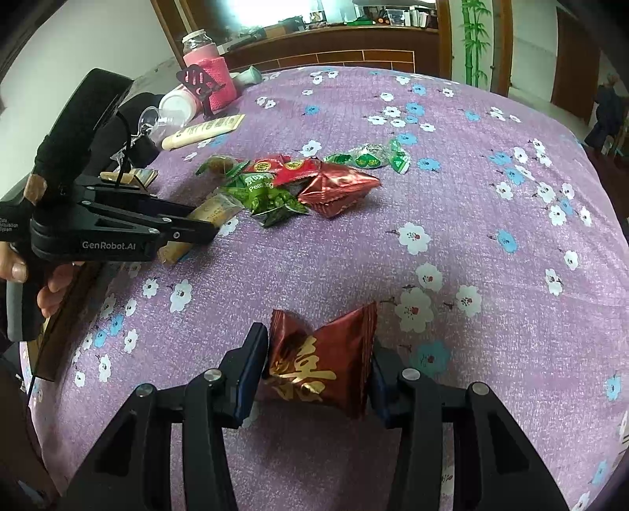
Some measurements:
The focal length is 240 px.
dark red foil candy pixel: (322, 362)
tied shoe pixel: not in frame
